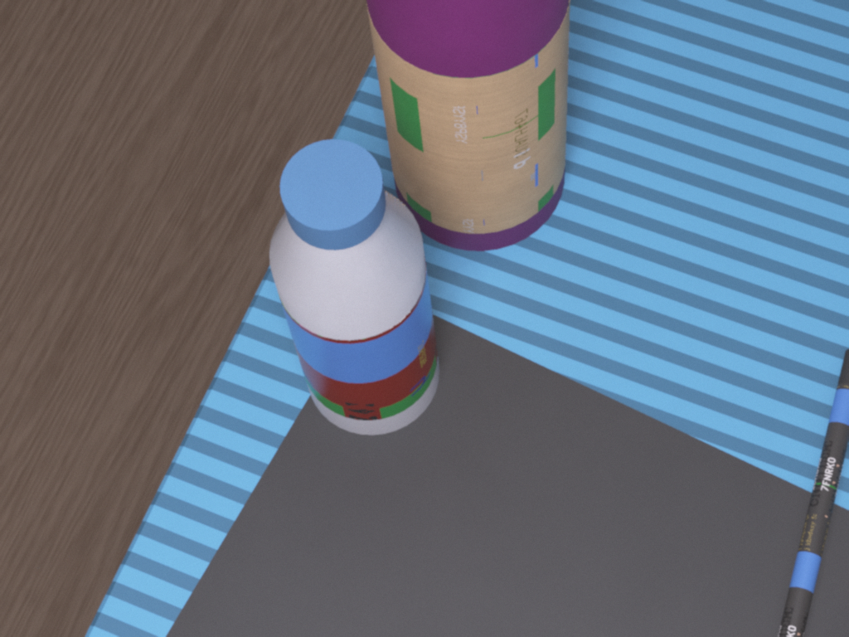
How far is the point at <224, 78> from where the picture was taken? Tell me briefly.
178.7 centimeters.
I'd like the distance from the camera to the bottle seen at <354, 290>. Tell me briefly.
That's 54.2 centimeters.
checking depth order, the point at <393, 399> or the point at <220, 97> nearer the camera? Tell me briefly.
Should be the point at <393, 399>.
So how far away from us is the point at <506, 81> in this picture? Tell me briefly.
That's 56.5 centimeters.
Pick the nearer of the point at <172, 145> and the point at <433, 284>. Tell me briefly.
That would be the point at <433, 284>.
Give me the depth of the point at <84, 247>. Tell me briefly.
171.9 centimeters, roughly.
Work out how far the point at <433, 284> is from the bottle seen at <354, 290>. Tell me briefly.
I get 12.7 centimeters.
